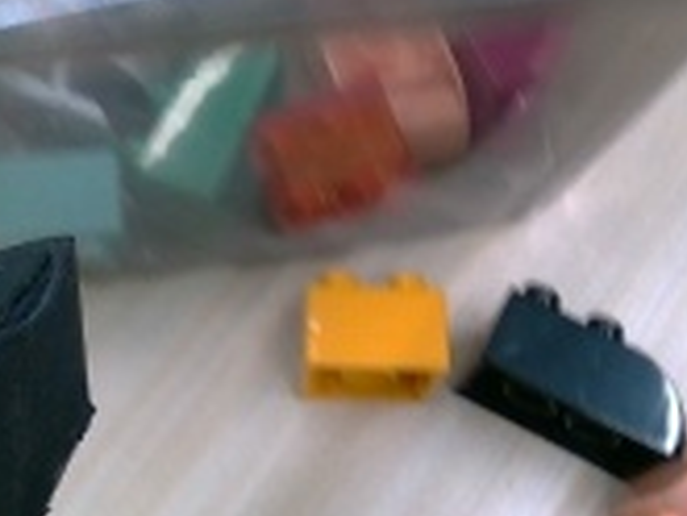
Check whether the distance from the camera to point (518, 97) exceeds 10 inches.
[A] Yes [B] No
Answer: [B] No
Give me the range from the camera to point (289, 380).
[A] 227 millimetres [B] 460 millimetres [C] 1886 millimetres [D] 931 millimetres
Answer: [A] 227 millimetres
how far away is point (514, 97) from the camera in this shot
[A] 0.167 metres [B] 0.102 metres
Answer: [A] 0.167 metres
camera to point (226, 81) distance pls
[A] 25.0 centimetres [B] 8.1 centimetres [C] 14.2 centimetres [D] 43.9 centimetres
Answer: [C] 14.2 centimetres
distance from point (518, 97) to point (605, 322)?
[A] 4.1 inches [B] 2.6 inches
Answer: [B] 2.6 inches
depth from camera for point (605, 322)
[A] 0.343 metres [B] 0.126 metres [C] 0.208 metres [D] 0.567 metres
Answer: [C] 0.208 metres
